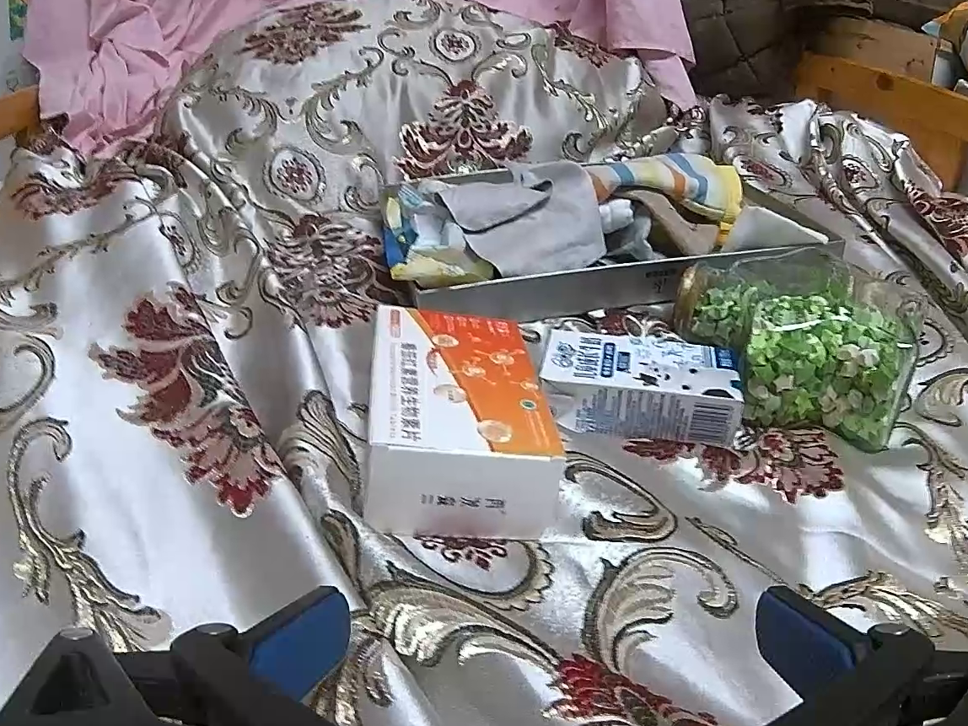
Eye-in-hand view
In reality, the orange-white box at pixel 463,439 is 7.3 centimetres wide.
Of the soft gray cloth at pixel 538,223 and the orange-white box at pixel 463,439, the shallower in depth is the orange-white box.
